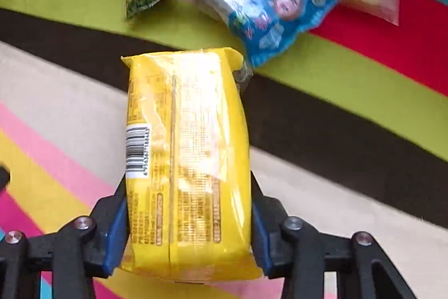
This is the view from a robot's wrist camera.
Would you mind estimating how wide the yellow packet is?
0.05 m
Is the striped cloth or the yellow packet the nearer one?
The yellow packet
